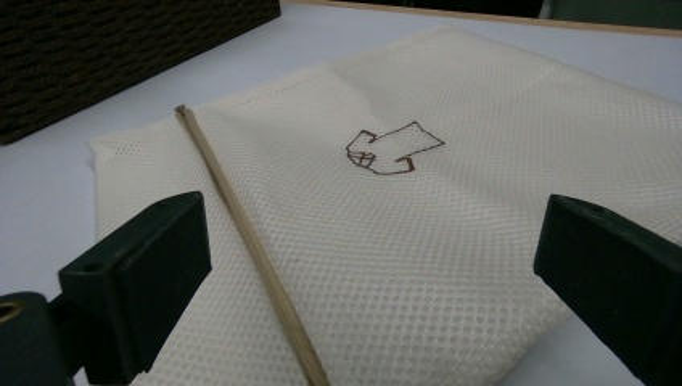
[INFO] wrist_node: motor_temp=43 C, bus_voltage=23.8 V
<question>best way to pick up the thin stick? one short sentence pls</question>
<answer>Grip it gently around the middle, with the jaws closing across its width.</answer>
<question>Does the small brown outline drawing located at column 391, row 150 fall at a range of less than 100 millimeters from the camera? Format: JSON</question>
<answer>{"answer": false}</answer>
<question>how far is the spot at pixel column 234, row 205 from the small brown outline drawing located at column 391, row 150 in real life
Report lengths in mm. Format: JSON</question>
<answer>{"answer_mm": 111}</answer>
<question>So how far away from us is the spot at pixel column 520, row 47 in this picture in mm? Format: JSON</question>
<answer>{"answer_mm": 353}</answer>
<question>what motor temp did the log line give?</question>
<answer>43 C</answer>
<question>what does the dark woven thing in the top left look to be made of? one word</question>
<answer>Wicker</answer>
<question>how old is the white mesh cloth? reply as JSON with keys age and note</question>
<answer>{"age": null, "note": "can't tell the cloth's age from a photo"}</answer>
